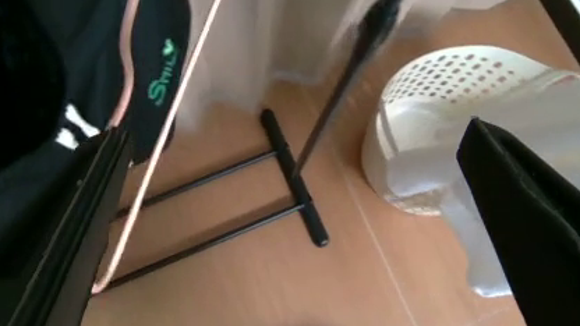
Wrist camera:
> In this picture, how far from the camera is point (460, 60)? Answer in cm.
roughly 113.1 cm
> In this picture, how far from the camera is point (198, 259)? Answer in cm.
roughly 119.9 cm
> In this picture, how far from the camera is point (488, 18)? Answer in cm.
roughly 148.9 cm
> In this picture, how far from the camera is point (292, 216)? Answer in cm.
roughly 125.6 cm
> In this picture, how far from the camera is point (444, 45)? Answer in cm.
roughly 144.9 cm
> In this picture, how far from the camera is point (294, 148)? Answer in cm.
roughly 131.6 cm
